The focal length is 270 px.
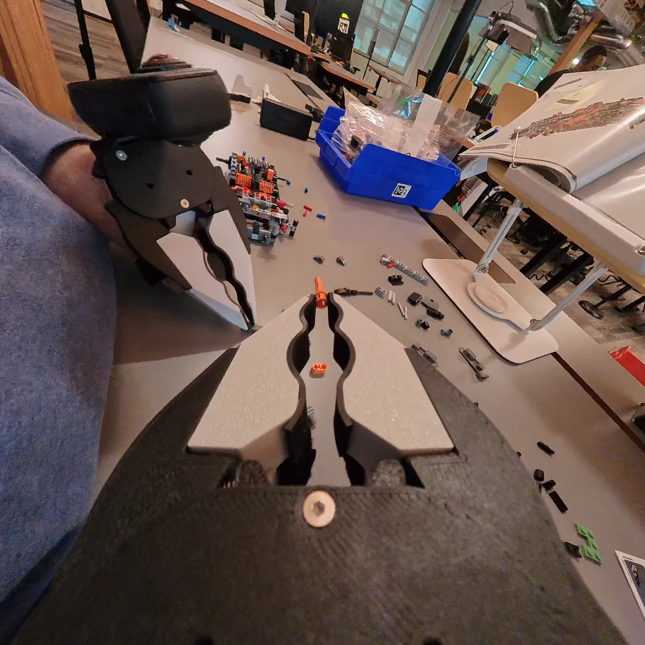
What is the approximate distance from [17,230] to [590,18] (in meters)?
8.68

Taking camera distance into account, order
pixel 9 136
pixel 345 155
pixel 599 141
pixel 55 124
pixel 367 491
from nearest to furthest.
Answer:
pixel 367 491 < pixel 9 136 < pixel 55 124 < pixel 599 141 < pixel 345 155

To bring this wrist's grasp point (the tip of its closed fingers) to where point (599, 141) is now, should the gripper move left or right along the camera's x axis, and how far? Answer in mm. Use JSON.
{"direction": "right", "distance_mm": 325}

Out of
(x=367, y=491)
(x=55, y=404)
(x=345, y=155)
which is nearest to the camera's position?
(x=367, y=491)

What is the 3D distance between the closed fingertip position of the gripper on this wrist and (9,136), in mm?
234

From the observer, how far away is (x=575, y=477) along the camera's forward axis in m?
0.28

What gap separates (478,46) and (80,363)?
2630mm

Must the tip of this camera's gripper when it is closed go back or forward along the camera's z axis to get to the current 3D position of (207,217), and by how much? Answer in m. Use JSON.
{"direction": "forward", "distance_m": 0.069}

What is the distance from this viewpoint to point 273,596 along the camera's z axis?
0.131ft

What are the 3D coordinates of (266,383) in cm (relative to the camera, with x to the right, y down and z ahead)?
(-1.6, 1.8, 8.0)

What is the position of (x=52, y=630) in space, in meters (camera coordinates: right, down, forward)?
(-0.039, 0.045, 0.039)

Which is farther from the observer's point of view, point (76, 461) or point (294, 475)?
point (294, 475)

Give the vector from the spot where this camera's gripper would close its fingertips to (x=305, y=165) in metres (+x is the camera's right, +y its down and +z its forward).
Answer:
(-0.039, -0.341, 0.460)

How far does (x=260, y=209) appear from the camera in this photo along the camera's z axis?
381 mm

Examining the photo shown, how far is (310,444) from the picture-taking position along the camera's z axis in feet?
0.71

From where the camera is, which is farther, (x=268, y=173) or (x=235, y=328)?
(x=268, y=173)

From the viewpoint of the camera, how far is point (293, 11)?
4.40 m

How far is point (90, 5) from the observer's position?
137.78 inches

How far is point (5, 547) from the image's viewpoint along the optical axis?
10.5 cm

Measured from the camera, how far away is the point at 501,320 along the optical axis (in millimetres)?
439

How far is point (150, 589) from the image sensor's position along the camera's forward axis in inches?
1.58

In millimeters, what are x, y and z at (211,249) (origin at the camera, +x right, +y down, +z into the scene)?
(-94, -62, 229)

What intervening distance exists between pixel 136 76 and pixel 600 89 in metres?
0.56

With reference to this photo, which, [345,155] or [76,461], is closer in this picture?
[76,461]

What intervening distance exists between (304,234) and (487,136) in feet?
7.23

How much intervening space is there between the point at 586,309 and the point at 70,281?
375.8 centimetres

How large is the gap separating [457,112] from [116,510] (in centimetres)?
70.1
